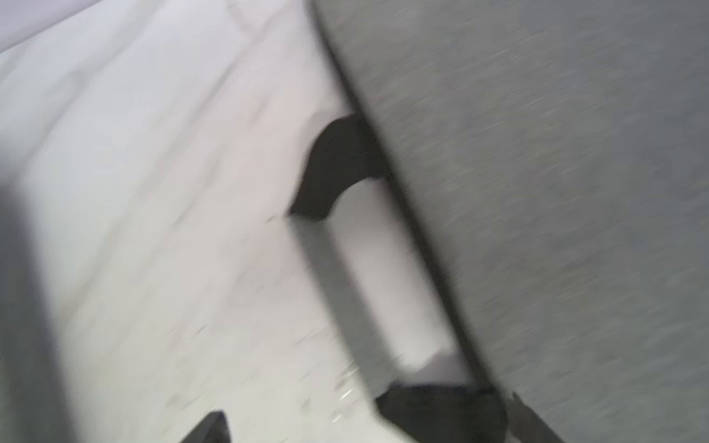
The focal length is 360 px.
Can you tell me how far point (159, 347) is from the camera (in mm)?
206

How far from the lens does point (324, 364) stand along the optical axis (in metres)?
0.194

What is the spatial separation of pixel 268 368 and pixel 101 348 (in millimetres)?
97

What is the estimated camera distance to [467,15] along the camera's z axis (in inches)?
7.90

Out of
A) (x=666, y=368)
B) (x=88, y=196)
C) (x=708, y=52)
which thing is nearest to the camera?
(x=666, y=368)

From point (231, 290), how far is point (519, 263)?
0.506 feet

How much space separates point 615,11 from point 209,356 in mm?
284

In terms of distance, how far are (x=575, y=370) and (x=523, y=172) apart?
83 mm

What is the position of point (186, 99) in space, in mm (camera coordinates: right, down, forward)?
(-117, -79, 257)

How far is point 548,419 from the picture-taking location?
0.142 meters

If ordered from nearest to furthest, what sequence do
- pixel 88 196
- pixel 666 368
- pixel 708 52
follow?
pixel 666 368 → pixel 708 52 → pixel 88 196

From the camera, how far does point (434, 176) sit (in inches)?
6.76

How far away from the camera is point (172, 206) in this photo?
232 millimetres

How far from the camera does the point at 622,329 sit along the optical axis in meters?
0.147

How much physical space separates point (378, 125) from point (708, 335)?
165 mm

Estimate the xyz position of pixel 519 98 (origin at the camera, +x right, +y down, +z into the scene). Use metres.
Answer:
(0.084, -0.058, 0.182)

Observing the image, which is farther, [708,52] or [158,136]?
[158,136]

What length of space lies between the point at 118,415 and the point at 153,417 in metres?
0.020

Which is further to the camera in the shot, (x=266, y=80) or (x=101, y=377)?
(x=266, y=80)

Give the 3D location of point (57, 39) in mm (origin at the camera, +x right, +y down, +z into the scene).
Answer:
(-230, -132, 290)

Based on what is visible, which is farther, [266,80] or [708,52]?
[266,80]

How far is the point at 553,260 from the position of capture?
15.7 centimetres

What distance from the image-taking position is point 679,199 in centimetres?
16.0
